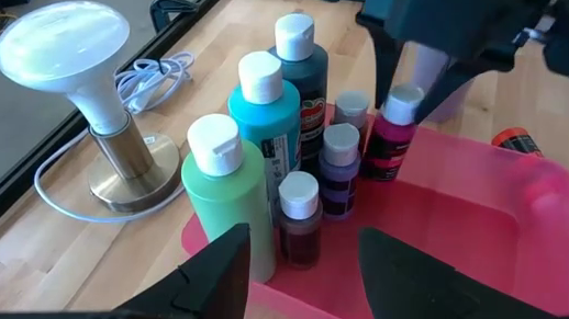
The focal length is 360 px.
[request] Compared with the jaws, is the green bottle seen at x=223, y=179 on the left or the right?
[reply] left
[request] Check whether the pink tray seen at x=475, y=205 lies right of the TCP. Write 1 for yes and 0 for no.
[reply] 1
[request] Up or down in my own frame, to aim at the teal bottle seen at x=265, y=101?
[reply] up
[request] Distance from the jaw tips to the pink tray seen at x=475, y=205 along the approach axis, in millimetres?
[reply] 207
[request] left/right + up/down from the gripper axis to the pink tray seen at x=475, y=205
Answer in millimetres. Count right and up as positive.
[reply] [179, -83]
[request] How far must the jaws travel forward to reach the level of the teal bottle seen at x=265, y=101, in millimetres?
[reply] 131
